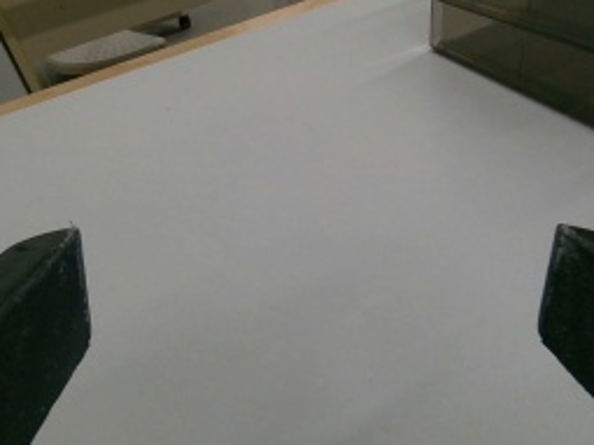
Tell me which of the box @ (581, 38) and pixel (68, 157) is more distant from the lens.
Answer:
Pixel (68, 157).
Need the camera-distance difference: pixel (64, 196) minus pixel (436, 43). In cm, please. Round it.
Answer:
-6cm.
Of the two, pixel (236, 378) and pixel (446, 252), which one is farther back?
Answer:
Pixel (446, 252).
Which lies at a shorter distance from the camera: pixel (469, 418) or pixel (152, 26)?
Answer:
Pixel (469, 418).
